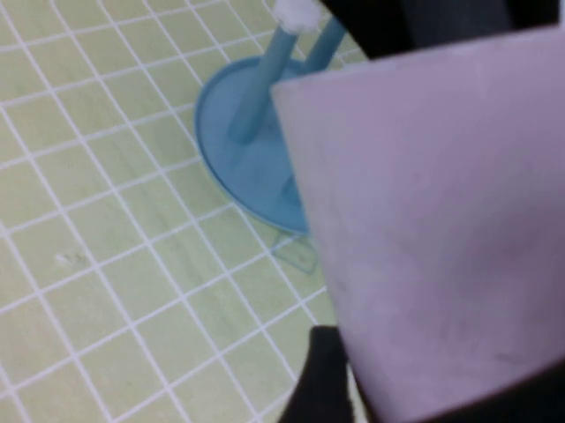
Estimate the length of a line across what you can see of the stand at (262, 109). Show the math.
True size ≈ 14.4 cm
Endpoints: (244, 207), (278, 27)
Size in the image = √((278 − 244)² + (207 − 27)²) = 183 px
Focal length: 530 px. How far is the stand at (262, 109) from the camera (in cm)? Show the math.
Distance = focal length × true size / size in the image = 530 × 14.4 / 183 = 41.7 cm
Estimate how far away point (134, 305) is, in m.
0.378
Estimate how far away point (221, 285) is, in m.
0.407
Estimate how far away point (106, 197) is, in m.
0.409
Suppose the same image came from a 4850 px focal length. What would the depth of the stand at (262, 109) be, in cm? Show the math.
Distance = focal length × true size / size in the image = 4850 × 14.4 / 183 = 381.6 cm
